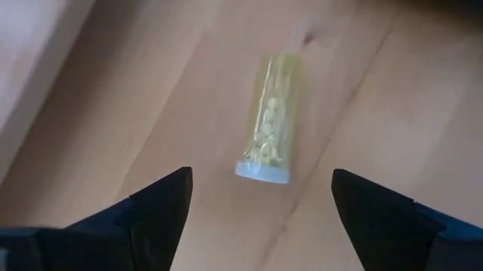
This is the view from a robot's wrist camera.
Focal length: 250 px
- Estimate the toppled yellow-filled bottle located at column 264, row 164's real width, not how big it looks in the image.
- ~1.0 in
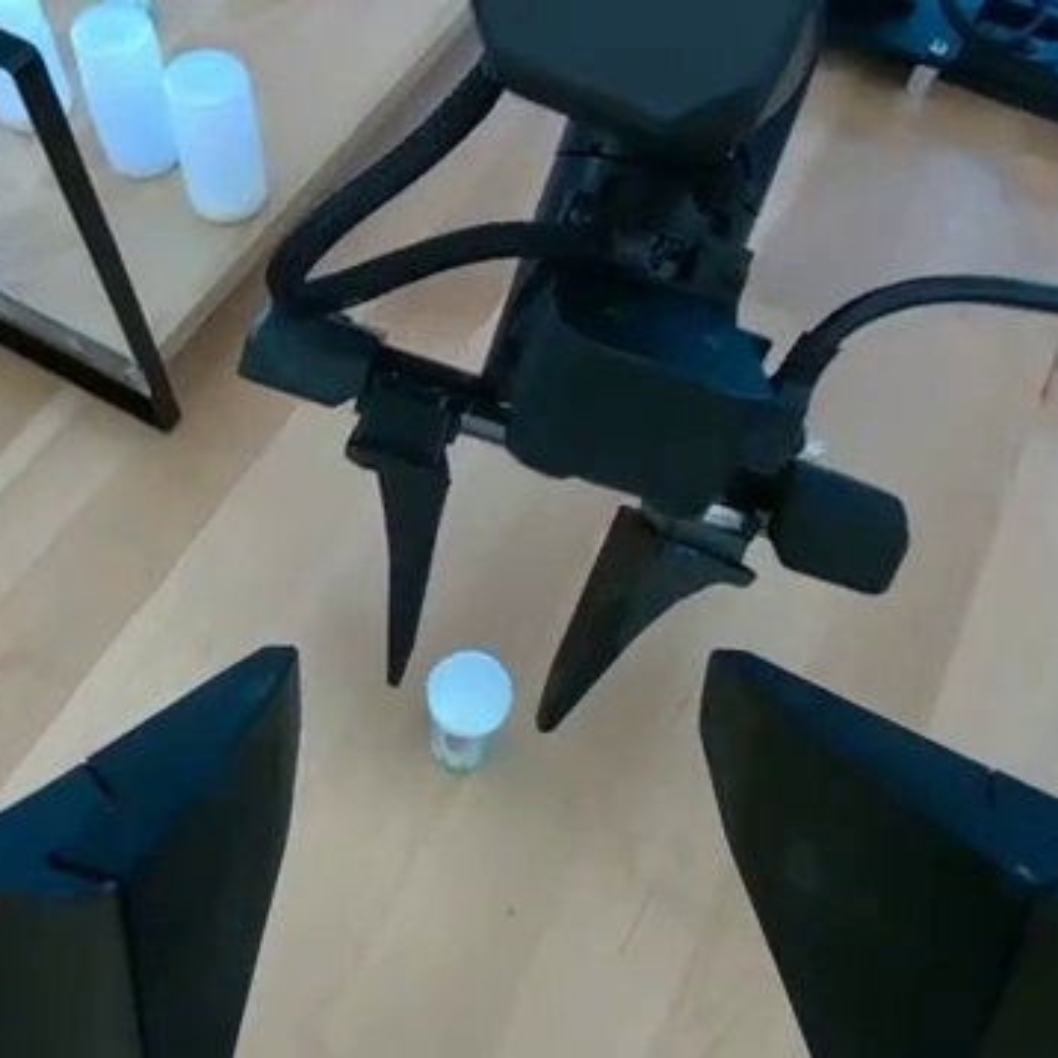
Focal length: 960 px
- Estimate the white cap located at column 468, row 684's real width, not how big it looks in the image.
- ~1.1 in
